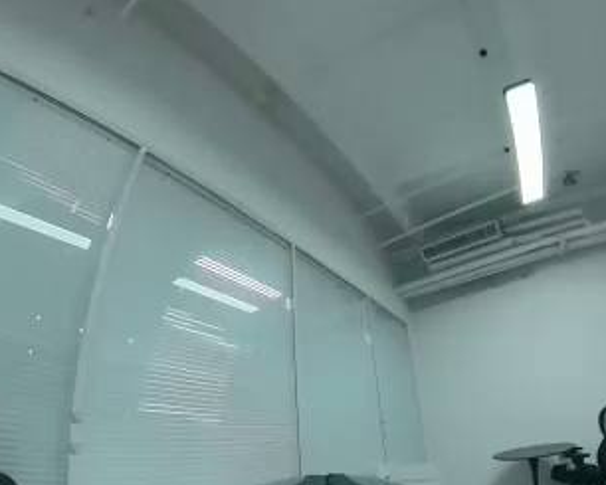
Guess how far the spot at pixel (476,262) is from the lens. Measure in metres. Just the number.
3.276
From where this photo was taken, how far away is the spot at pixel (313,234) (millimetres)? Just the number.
2503
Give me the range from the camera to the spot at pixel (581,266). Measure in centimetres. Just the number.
284.3
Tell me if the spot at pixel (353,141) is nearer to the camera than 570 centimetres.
Yep.
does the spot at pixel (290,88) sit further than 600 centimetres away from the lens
Nope.
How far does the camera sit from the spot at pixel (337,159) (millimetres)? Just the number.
3104
